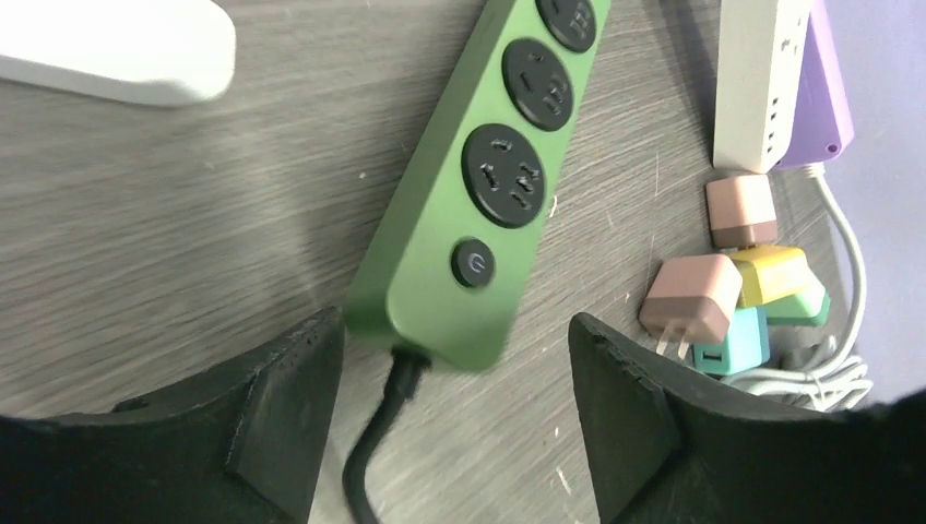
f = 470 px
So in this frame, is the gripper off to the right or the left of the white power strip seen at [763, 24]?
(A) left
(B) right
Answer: A
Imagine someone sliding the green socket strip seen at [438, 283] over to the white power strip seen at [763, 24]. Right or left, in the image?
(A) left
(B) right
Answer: B
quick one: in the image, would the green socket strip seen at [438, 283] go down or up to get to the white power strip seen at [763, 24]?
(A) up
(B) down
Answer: A
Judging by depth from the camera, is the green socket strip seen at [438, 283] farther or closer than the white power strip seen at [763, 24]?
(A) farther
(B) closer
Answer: B
